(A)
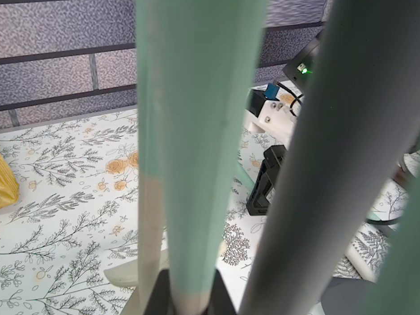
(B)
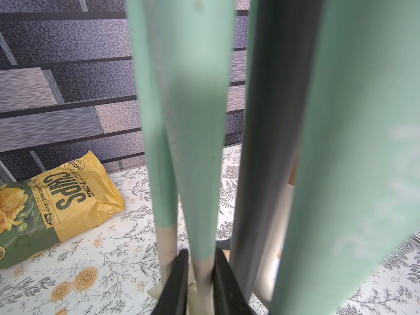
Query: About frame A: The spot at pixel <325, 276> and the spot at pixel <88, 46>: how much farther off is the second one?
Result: About 40.3 cm.
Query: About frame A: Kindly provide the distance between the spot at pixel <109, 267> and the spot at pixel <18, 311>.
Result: About 9.7 cm.
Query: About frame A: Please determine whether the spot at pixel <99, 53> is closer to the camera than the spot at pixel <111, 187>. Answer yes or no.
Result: No.
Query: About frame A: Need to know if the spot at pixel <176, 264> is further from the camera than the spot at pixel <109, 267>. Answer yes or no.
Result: No.
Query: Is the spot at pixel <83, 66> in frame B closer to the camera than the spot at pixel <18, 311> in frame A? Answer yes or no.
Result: No.
